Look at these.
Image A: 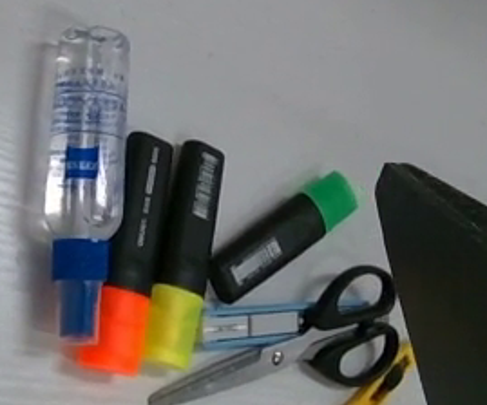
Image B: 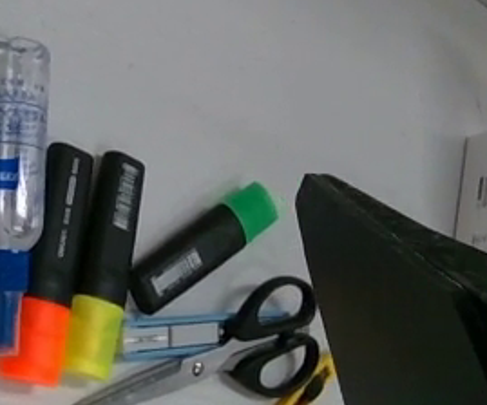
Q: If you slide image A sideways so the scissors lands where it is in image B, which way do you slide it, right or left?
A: Left.
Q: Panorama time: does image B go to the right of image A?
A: Yes.
